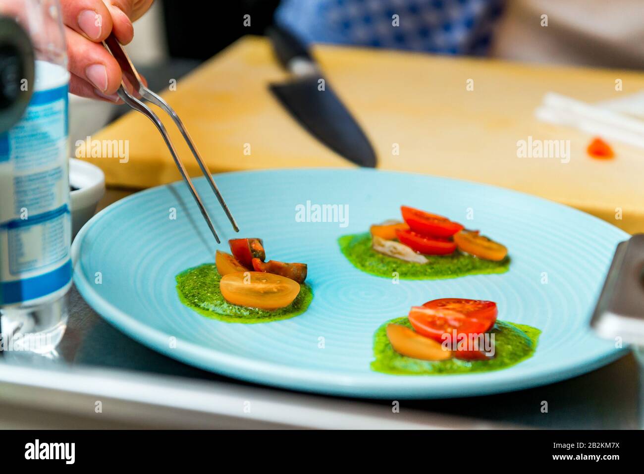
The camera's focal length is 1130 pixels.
Query: The turquoise plate vs the yellow tomato wedge at pixel (x=258, y=289): which is larger in real life?
Result: The turquoise plate
Query: Which is nearer to the camera, would you say: the red tomato wedge at pixel (x=456, y=322) or the metal tweezers?
Result: The red tomato wedge
Query: What is the maximum extent of the red tomato wedge at pixel (x=456, y=322)?
Result: About 1.4in
